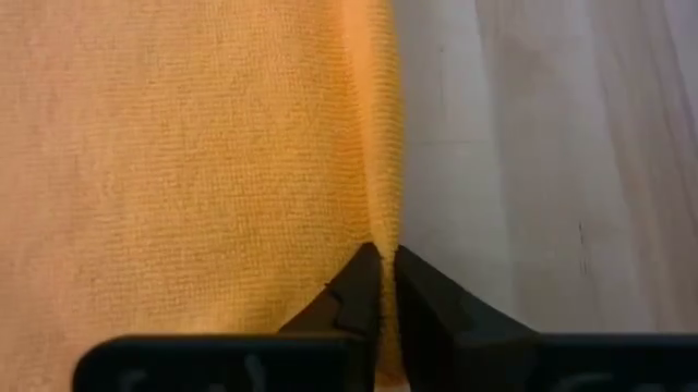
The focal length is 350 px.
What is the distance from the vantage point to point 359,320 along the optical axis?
0.062 metres

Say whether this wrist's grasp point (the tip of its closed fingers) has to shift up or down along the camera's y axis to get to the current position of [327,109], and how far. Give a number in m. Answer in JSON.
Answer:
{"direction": "up", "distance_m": 0.047}

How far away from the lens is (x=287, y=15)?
11.1 centimetres

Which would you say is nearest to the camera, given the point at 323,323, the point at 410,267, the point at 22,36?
the point at 323,323

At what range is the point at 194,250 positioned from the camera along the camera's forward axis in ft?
0.328

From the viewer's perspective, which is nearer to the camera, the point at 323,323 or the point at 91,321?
the point at 323,323

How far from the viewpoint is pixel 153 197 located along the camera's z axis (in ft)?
0.333

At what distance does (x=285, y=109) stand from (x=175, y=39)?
0.042 meters

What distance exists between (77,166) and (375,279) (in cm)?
9.3

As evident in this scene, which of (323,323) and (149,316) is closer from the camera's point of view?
(323,323)

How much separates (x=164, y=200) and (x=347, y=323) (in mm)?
71

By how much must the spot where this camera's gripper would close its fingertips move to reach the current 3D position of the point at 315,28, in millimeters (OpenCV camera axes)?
(-22, -73, 2)

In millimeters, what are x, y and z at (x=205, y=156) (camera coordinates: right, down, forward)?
(-43, -13, 104)

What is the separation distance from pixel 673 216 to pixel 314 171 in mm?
104

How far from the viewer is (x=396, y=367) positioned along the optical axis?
0.294 feet

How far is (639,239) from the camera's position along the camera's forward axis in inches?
3.93

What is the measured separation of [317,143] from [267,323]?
54 millimetres

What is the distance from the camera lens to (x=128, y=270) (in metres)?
0.098

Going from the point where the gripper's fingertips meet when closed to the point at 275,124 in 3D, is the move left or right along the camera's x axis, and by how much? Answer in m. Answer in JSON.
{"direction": "left", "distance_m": 0.033}

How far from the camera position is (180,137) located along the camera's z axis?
0.104 meters

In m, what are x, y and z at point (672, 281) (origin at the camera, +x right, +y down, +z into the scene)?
(0.091, 0.023, 0.099)

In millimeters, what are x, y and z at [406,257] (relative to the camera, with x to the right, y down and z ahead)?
(14, 15, 93)

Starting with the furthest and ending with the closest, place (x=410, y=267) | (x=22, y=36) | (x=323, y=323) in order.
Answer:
(x=22, y=36) > (x=410, y=267) > (x=323, y=323)

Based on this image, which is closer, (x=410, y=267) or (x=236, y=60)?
(x=410, y=267)

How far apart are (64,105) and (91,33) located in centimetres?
2.4

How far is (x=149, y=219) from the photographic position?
0.101m

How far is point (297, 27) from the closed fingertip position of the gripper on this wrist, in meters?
0.078
